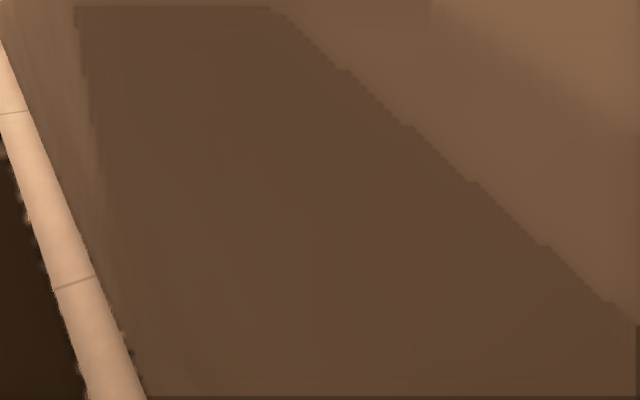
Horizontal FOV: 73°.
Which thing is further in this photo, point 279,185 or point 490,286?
point 279,185

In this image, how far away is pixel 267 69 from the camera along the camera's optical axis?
0.462 feet

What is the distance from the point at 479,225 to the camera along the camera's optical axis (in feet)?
0.297

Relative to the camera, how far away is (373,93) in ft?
0.344

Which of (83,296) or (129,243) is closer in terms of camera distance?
(129,243)

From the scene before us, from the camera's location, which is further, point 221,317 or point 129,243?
point 129,243

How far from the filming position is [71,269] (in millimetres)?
886

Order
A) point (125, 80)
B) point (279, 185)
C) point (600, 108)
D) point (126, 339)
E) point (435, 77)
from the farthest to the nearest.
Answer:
point (126, 339) → point (125, 80) → point (279, 185) → point (435, 77) → point (600, 108)

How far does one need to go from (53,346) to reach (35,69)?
77.6 centimetres

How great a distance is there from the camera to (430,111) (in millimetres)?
93

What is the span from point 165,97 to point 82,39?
19.2cm

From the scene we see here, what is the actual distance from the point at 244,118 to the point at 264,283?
74mm

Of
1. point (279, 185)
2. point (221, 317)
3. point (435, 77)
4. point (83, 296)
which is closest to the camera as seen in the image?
point (435, 77)

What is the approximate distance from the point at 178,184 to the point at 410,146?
0.614 feet

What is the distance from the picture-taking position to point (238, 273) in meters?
0.215

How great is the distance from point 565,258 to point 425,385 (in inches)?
2.39

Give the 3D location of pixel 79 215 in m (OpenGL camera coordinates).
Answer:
(-0.465, -0.030, -0.836)

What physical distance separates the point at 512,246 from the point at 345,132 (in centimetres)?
5.2

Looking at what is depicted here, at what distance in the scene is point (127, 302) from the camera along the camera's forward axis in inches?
23.86

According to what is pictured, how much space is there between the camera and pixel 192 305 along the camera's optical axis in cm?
30.9

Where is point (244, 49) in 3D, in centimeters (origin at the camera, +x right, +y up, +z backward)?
(-2.6, 5.2, -14.9)

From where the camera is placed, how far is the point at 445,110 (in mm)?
89

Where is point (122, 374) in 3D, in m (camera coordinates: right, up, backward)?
(-0.351, -0.310, -0.768)
